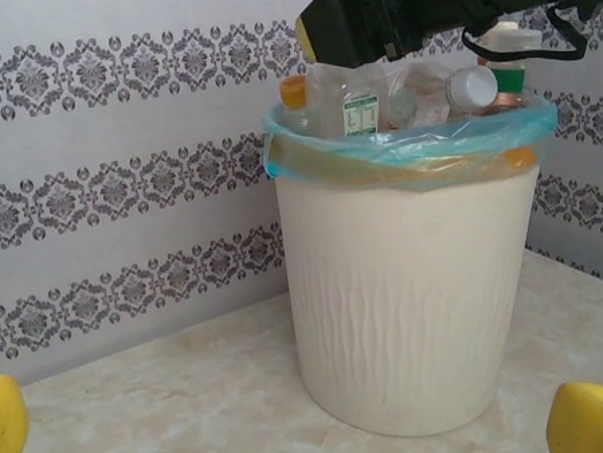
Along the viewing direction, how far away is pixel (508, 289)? It's about 0.476 m away.
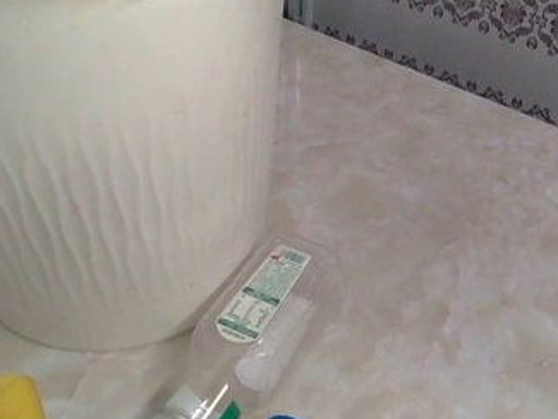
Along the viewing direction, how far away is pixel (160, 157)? It's about 0.370 m away.
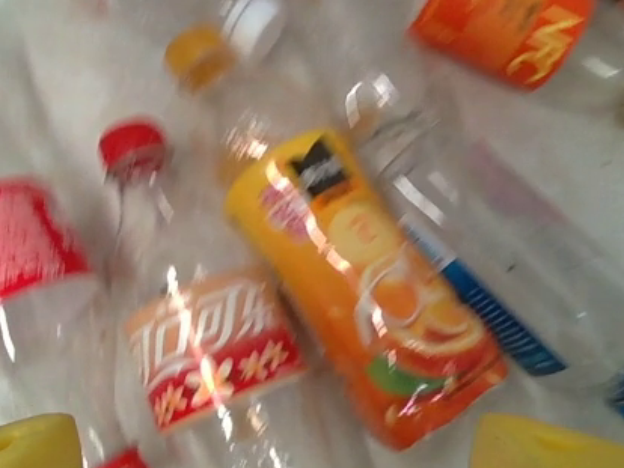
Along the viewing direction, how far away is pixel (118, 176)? It's about 0.253 m away.
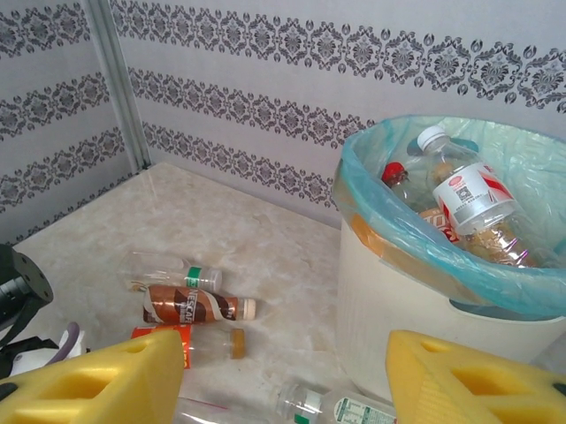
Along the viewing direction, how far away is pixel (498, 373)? It's about 0.069 m away.
